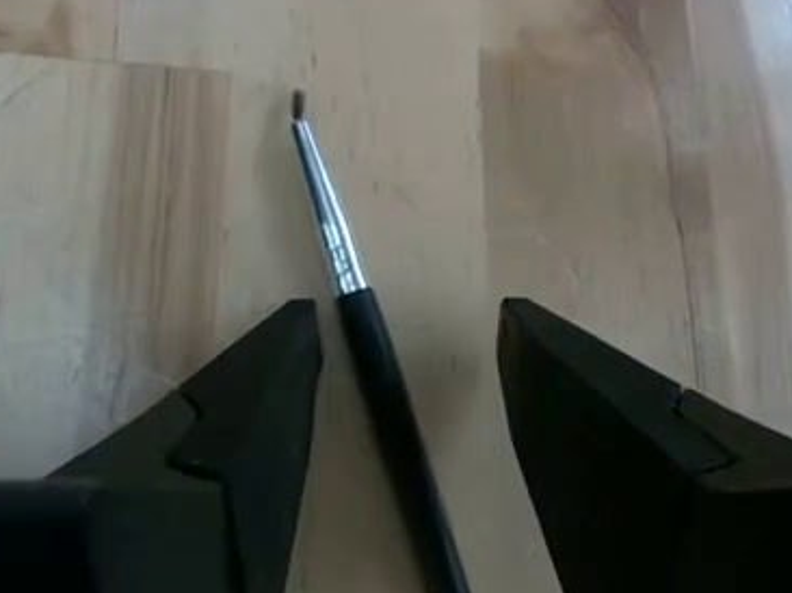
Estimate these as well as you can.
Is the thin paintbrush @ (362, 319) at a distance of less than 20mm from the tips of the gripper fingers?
Yes
